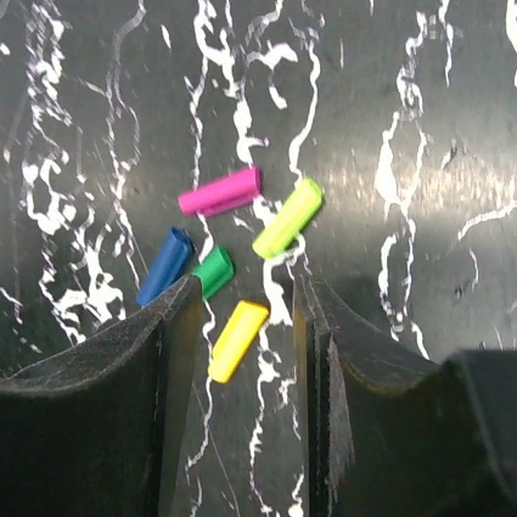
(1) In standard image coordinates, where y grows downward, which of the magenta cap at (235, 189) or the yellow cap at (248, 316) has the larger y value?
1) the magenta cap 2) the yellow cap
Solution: 2
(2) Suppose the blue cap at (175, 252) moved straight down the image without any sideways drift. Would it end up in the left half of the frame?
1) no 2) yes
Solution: 2
